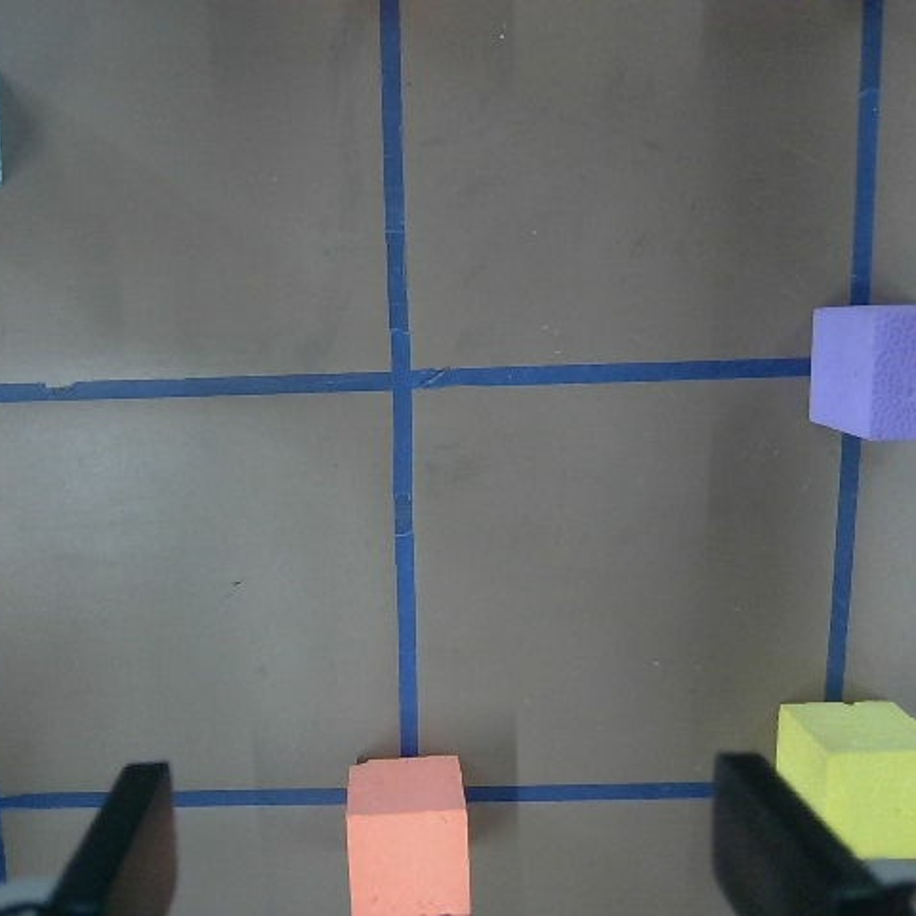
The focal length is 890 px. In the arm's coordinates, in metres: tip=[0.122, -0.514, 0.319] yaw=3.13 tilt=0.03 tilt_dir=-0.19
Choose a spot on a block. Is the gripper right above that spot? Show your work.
Block: pixel (861, 762)
Where the gripper would land: (412, 501)
Error right in the image ≈ 0.219 m
Error up in the image ≈ -0.125 m
Image right, in the arm's axes = (cos(yaw), sin(yaw)) = (cos(3.13), sin(3.13)) = (-1.000, 0.012)
Image up, in the arm's axes = (-sin(yaw), cos(yaw)) = (-0.012, -1.000)
Move = error right × image right + error up × image up = 0.219 × (-1.000, 0.012) + (-0.125) × (-0.012, -1.000) = (-0.217, 0.128) m
New position = tip + move = (0.122, -0.514) + (-0.217, 0.128) = (-0.095, -0.386) m
Distance to move = √((-0.217)² + 0.128²) = 0.252 m
Lined up (within 0.02 m)? 0.252 ≥ 0.02, so no
